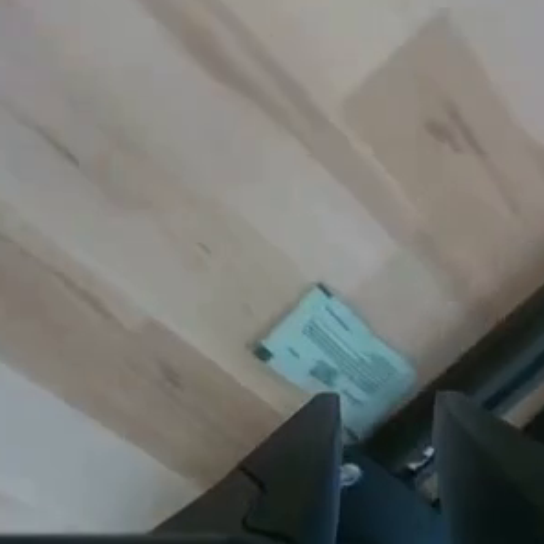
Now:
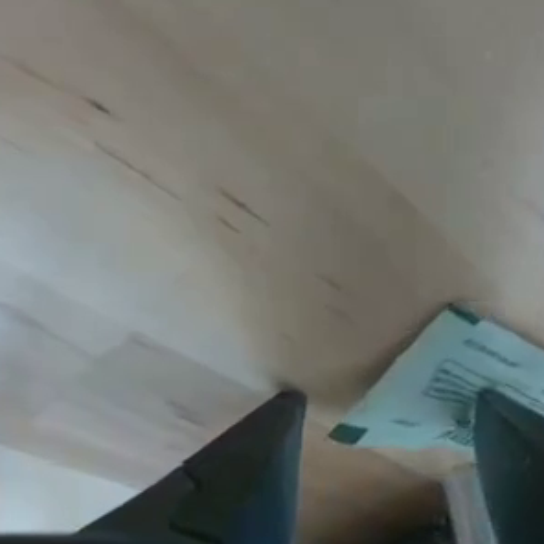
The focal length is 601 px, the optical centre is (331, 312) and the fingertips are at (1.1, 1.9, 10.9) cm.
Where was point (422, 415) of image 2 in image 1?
[303, 349]
